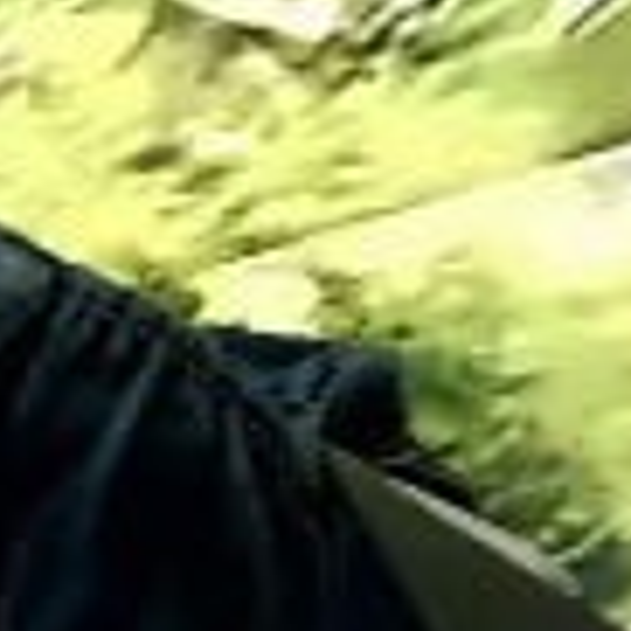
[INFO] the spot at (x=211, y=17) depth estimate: 27.2 centimetres.
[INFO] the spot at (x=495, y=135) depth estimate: 27.7 centimetres.
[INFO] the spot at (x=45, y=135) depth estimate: 26.9 centimetres.
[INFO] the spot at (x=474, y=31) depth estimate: 27.7 centimetres.
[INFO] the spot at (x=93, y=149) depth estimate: 27.0 centimetres.
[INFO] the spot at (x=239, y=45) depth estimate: 27.3 centimetres.
